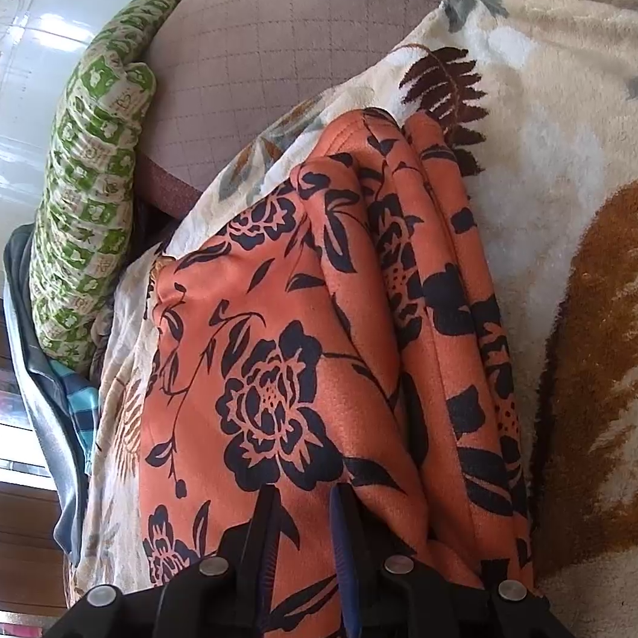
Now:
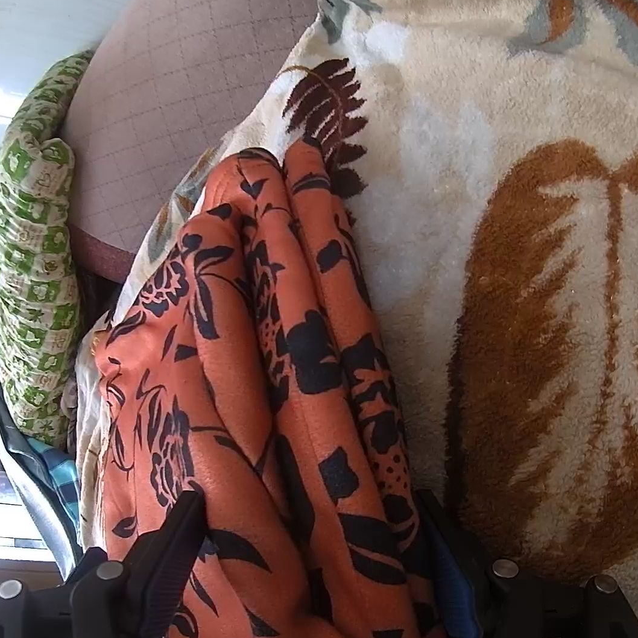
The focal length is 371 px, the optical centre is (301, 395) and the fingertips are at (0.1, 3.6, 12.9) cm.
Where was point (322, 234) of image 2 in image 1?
[455, 200]
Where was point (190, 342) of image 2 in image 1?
[314, 273]
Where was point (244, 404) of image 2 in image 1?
[379, 338]
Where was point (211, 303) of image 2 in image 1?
[347, 239]
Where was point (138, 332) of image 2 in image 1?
[219, 262]
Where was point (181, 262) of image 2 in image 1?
[297, 198]
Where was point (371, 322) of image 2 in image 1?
[492, 287]
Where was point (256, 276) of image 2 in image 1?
[382, 225]
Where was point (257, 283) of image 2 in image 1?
[382, 231]
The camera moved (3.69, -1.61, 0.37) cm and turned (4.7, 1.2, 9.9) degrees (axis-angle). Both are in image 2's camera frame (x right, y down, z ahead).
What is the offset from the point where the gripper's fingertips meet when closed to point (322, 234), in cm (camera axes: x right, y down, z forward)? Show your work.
Same point in image 1: (455, 200)
Lens distortion: too large to triangulate
Estimated depth ~ 12.4 cm
Right of the camera ~ 0.8 cm
Down from the camera ~ -5.8 cm
From the fingertips = (right, down, depth) - fingertips = (0.8, -5.8, 12.4) - (0.1, 3.6, 12.9) = (0.7, -9.4, -0.5) cm
Between the fingers? no
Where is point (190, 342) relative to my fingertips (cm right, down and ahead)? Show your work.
Same point in image 1: (314, 273)
Lens distortion: small
Corrected for the turn = (314, 273) rotated by (-4.7, -1.2, -9.9) degrees = (288, 306)
Parallax in x = 288 - 190 = 98 px
Pixels from centre = 288 - 301 = -13 px
Depth = (focal length * move right - pixels from centre * move ahead) / parallax = (371 * 3.69 - (-13) * 0.37) / 98 = (1368.99 - (-4.81)) / 98 = 1373.8 / 98 = 14.0 cm
Right of the camera ~ -4.4 cm
Down from the camera ~ -2.1 cm
From the fingertips = (right, down, depth) - fingertips = (-4.4, -2.1, 14.0) - (0.1, 3.6, 12.9) = (-4.5, -5.7, 1.1) cm
Between the fingers? no
